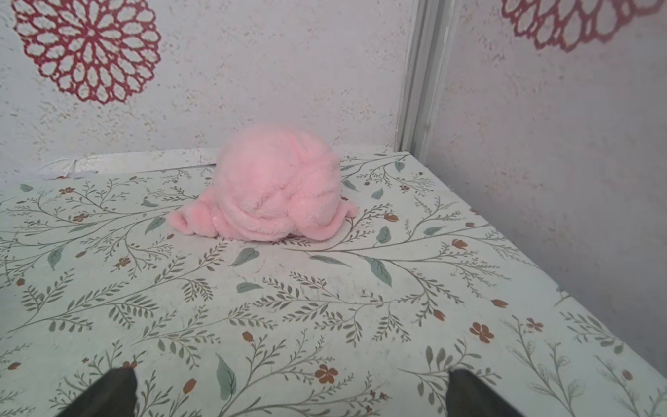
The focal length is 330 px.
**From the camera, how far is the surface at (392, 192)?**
Estimated at 0.443 m.

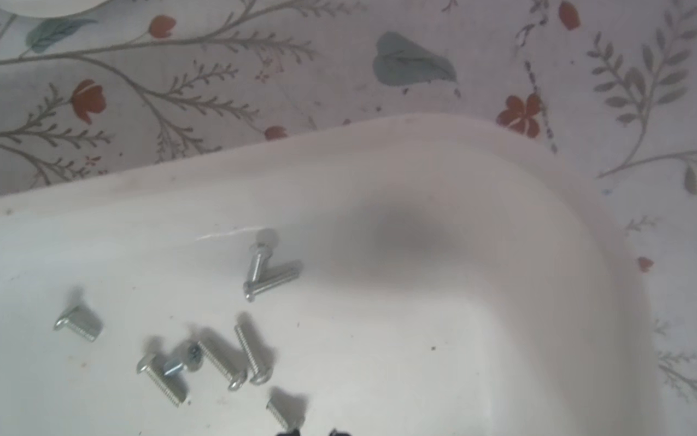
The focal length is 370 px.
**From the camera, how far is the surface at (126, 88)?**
Estimated at 0.147 m.

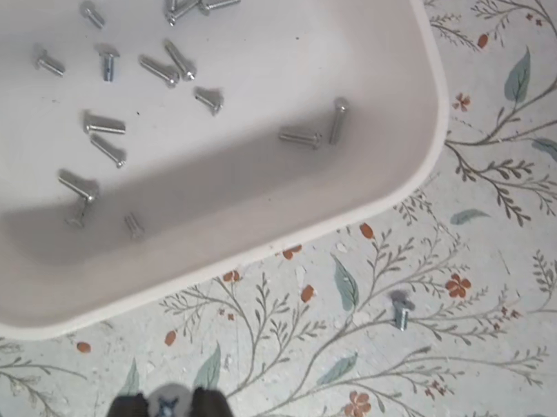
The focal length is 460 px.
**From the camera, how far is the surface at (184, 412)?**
Estimated at 0.084 m.

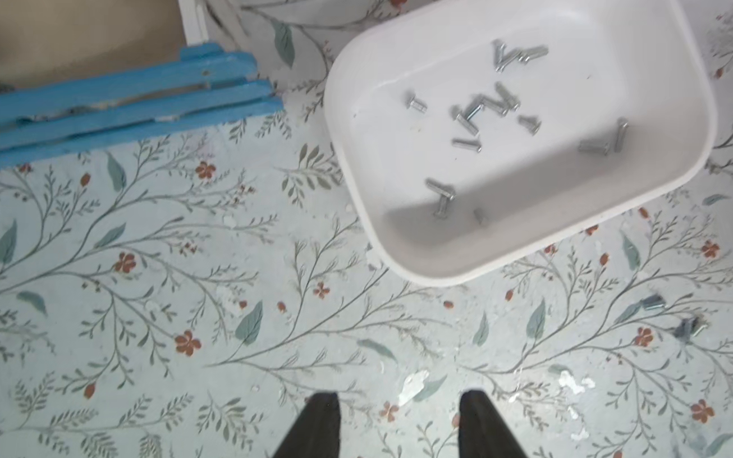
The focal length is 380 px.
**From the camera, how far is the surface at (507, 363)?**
Estimated at 0.300 m.

